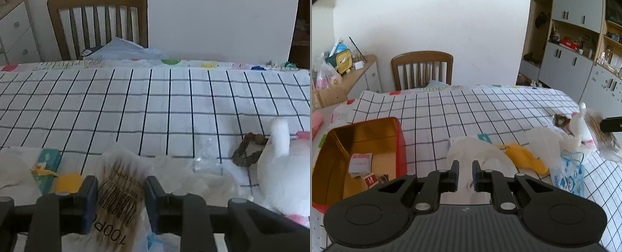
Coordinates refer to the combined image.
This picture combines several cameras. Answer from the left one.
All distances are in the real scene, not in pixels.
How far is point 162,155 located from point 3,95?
362 mm

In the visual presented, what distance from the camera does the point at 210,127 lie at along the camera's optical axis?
1.399 feet

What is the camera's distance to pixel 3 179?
317 millimetres

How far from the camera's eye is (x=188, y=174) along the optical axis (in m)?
0.359

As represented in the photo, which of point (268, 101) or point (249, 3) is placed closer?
point (268, 101)

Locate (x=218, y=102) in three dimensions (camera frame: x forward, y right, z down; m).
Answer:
(0.472, 0.112, -0.041)

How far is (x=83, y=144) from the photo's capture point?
0.407m

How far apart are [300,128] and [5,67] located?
66.0cm

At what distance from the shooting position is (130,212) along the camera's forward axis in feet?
0.468

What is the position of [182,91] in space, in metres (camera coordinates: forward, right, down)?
(0.496, 0.051, -0.062)

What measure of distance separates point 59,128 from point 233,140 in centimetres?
27.9

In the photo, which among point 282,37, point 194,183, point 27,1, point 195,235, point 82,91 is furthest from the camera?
point 282,37

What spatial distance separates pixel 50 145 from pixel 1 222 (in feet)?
1.171

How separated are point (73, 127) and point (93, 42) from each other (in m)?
0.878

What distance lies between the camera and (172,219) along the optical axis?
0.324ft

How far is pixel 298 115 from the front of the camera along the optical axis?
0.439 meters

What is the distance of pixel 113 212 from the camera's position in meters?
0.143

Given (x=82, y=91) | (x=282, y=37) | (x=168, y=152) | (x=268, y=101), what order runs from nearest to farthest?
(x=168, y=152)
(x=268, y=101)
(x=82, y=91)
(x=282, y=37)

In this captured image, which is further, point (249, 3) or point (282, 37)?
point (282, 37)

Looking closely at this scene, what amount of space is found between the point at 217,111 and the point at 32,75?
1.313 ft

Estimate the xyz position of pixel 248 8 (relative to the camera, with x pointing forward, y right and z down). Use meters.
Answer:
(1.134, 0.444, -0.532)

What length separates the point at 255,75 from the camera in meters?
0.531

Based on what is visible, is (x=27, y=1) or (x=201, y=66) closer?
(x=201, y=66)
